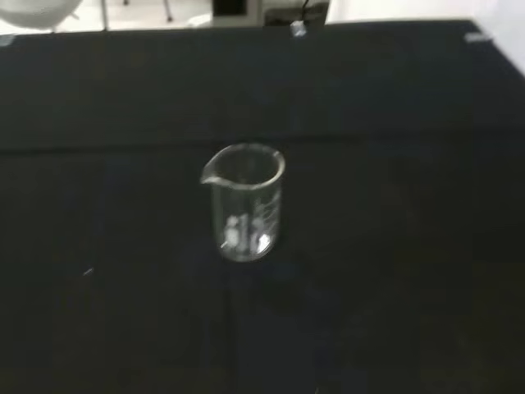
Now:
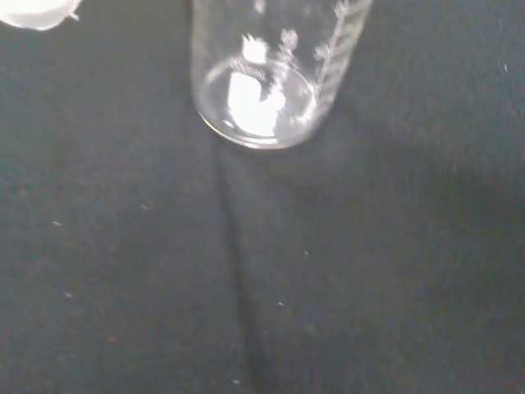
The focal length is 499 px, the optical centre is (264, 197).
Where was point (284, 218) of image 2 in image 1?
[251, 290]
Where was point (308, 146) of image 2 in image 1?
[266, 260]
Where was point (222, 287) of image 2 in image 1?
[221, 316]
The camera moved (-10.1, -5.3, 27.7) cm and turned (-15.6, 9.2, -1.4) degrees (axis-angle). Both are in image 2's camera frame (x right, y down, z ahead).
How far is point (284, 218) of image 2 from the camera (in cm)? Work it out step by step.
In image 1: (251, 290)
Lens distortion: small
Without the rotation = (251, 290) rotated by (15.6, -9.2, 1.4) degrees = (169, 152)
Disparity in x = 169 - 284 = -115 px
Pixels from centre = 169 - 264 = -95 px
Depth = (focal length * move right - pixels from centre * move ahead) / disparity = (499 * (-10.1) - (-95) * 27.7) / (-115) = (-5039.9 - (-2631.5)) / (-115) = -2408.4 / (-115) = 20.9 cm
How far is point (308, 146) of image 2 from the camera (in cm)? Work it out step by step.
In image 1: (266, 260)
Lens distortion: small
Without the rotation = (266, 260) rotated by (15.6, -9.2, 1.4) degrees = (185, 122)
Disparity in x = 185 - 308 = -123 px
Pixels from centre = 185 - 264 = -79 px
Depth = (focal length * move right - pixels from centre * move ahead) / disparity = (499 * (-10.1) - (-79) * 27.7) / (-123) = (-5039.9 - (-2188.3)) / (-123) = -2851.6 / (-123) = 23.2 cm
